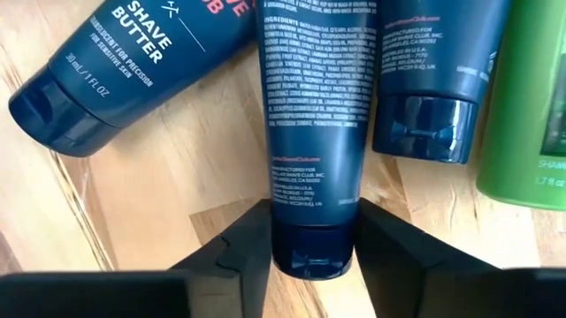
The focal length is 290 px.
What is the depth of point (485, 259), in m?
0.11
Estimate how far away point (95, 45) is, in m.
0.08
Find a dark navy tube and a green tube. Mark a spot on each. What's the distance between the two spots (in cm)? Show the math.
Dark navy tube: at (440, 34), depth ≈ 7.1 cm
Green tube: at (522, 177), depth ≈ 8.1 cm
Difference in the image plane ≈ 4.6 cm
Depth difference = 8.1 − 7.1 = 1.0 cm
Total distance = √(difference in the image plane² + depth difference²) = √(4.6² + 1.0²) = 4.7 cm
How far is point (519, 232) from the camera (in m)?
0.11
